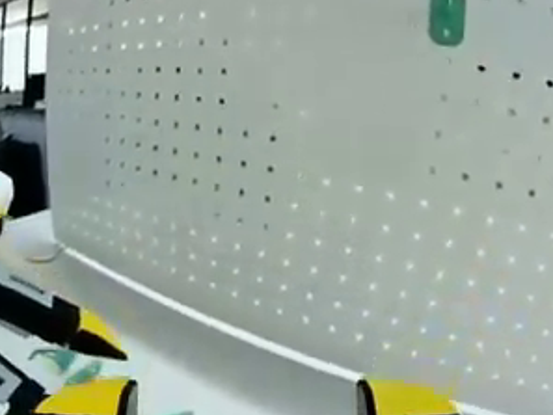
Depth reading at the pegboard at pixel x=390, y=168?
Roughly 28.0 centimeters from the viewpoint.
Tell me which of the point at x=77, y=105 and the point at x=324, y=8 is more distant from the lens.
The point at x=77, y=105 is more distant.
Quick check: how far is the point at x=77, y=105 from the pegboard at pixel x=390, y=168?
The distance is about 36.5 centimeters.
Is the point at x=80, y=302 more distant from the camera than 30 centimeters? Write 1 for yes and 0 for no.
1
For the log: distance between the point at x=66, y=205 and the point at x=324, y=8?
My estimate is 41.1 centimeters.
